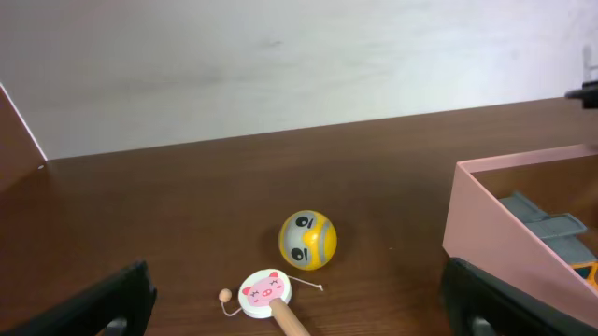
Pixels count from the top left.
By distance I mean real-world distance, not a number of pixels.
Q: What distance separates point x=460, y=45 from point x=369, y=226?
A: around 42.3 cm
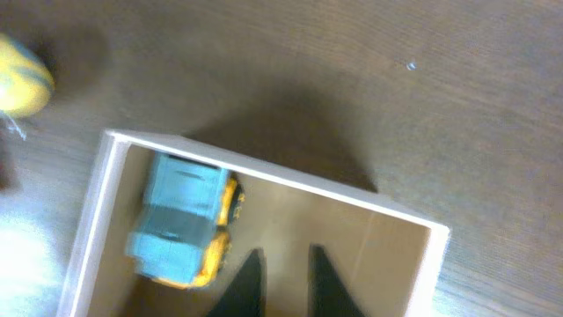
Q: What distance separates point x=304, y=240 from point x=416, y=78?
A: around 17.6 cm
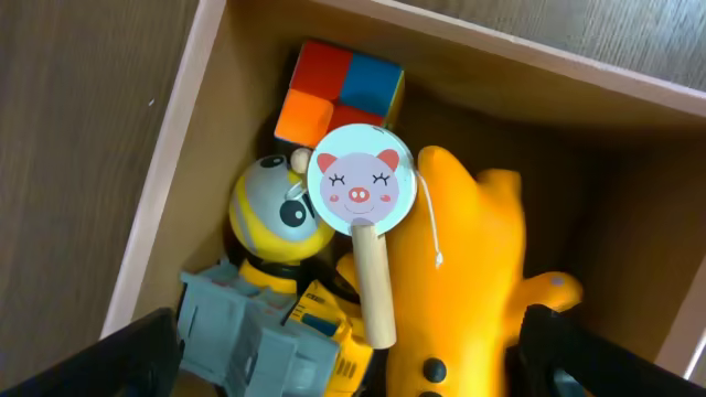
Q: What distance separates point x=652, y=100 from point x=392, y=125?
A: around 10.8 cm
